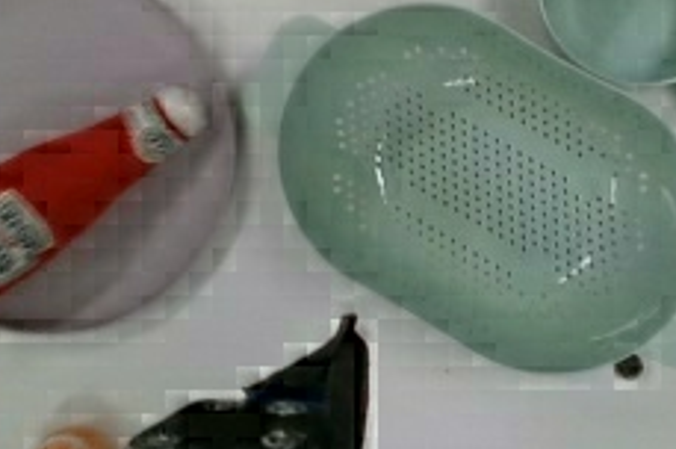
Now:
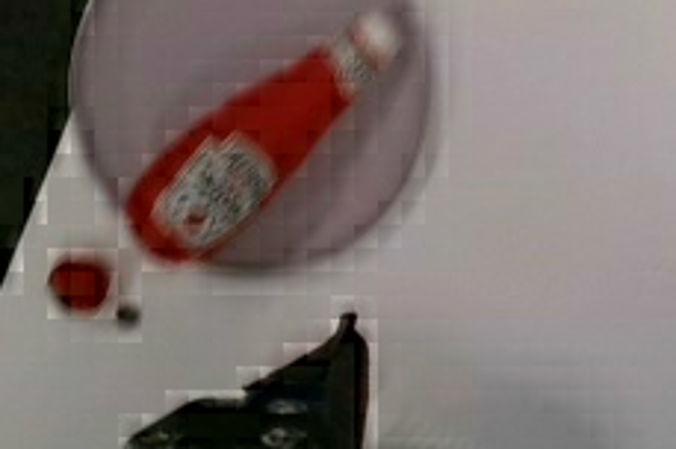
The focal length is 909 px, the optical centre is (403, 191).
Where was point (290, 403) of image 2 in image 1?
on the gripper
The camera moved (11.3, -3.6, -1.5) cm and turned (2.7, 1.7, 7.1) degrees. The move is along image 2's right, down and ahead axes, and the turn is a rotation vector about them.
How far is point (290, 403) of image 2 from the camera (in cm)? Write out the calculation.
Same point in image 1: it moves with the camera, so can't triangulate
Depth by eye: about 12.3 cm
